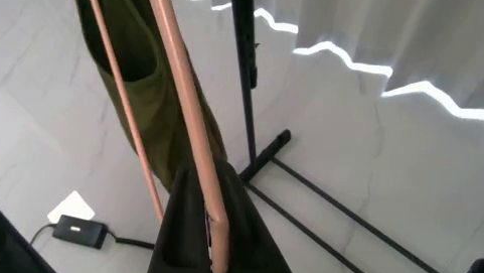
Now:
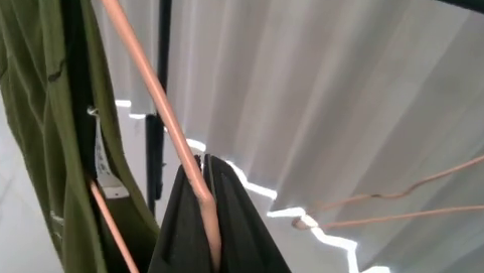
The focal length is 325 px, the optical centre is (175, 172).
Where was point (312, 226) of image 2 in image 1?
[442, 100]
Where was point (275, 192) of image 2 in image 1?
[390, 69]
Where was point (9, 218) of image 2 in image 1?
[113, 132]
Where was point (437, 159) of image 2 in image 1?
out of view
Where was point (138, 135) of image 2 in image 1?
[222, 29]
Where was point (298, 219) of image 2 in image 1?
[422, 94]
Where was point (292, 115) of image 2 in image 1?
out of view
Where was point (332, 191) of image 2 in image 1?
[476, 49]
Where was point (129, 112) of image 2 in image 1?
[210, 5]
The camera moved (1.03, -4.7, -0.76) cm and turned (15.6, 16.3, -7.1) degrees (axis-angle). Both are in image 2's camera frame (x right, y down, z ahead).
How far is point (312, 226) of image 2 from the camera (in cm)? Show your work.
Same point in image 1: (442, 100)
Lens distortion: too large to triangulate
Depth by eye ≈ 138.7 cm
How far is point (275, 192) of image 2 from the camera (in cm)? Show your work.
Same point in image 1: (390, 69)
Lens distortion: small
Corrected for the turn = (390, 69) rotated by (-15.6, -16.3, 7.1) degrees = (275, 185)
Shift in y = 185 - 192 = -7 px, too small to triangulate
Depth by eye ≈ 144.1 cm
